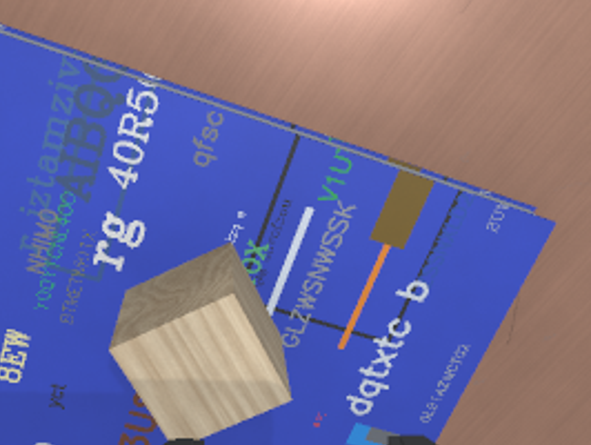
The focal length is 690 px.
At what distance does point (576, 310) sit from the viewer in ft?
0.874

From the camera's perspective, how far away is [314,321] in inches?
9.36

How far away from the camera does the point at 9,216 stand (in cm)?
21.4

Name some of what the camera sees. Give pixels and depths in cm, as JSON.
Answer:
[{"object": "book", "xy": [125, 199], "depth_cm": 21.6}, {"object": "cube", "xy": [201, 345], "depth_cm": 19.2}]

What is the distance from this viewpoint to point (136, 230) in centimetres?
22.0

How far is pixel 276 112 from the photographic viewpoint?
0.752 ft

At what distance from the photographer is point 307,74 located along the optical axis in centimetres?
22.6

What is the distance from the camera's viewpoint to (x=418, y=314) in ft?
0.791

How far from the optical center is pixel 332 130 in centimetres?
23.3
